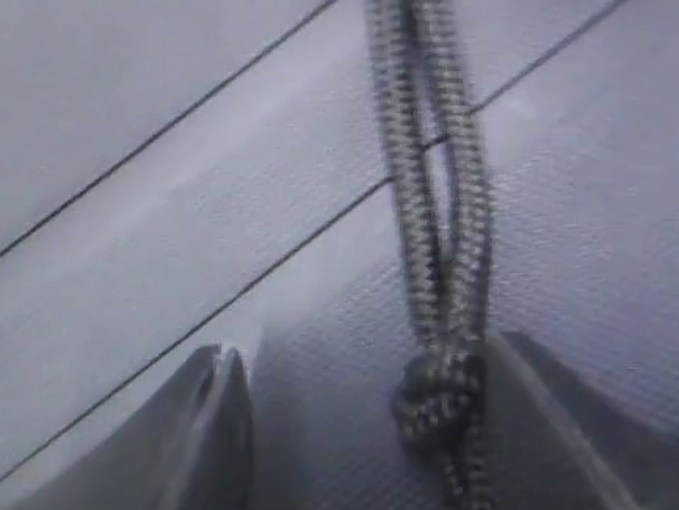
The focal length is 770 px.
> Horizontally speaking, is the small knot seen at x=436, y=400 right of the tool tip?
Yes
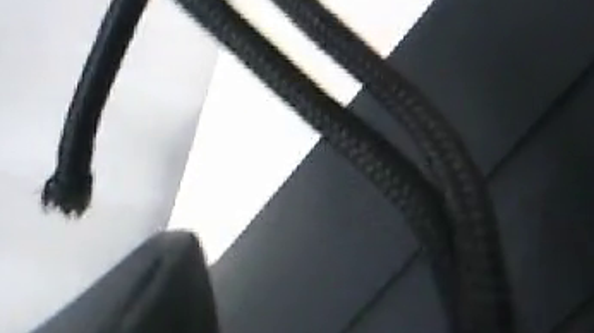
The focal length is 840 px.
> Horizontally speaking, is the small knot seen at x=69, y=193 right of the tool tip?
No
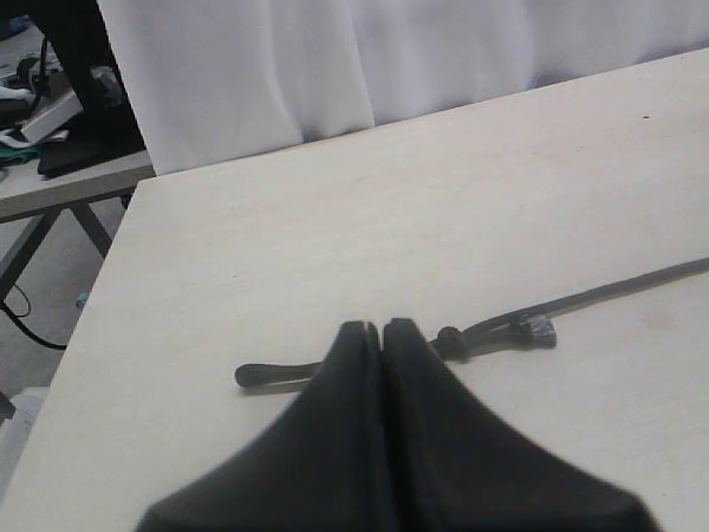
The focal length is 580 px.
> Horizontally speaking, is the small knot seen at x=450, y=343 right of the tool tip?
Yes
